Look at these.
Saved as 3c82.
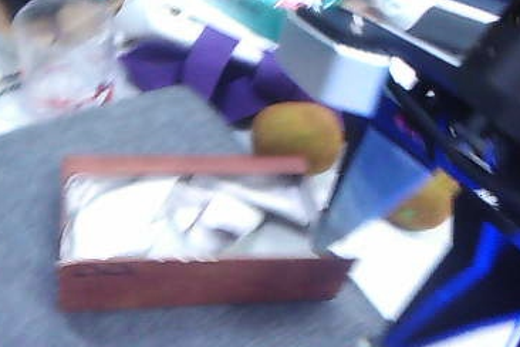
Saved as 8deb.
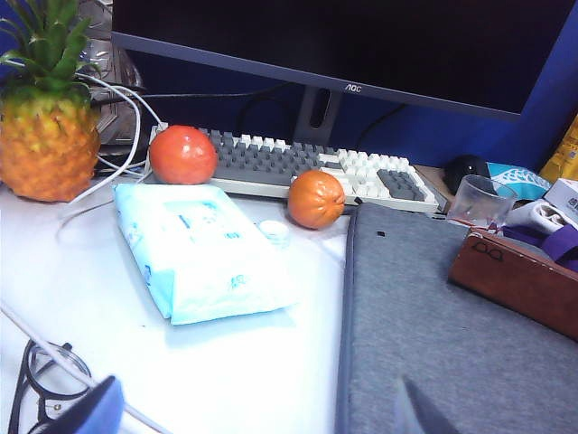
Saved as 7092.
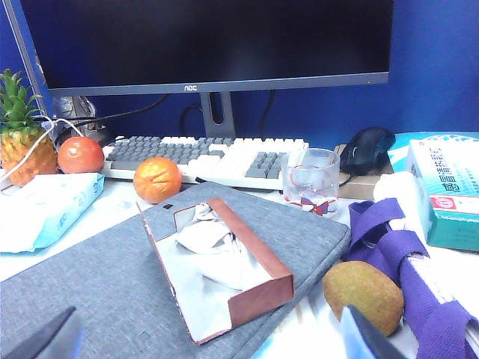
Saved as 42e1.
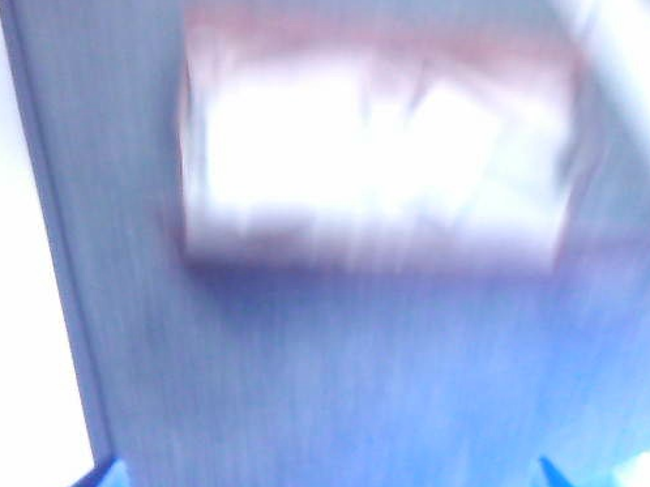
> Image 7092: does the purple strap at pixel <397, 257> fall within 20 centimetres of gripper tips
no
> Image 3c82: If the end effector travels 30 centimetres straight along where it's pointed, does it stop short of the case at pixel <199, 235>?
no
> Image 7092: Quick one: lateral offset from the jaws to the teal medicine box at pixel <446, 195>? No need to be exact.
right by 19 centimetres
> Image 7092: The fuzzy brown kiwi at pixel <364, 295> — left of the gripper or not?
no
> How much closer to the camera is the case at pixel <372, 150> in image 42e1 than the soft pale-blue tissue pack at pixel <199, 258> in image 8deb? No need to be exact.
11 centimetres
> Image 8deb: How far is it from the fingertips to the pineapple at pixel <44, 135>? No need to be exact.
about 41 centimetres
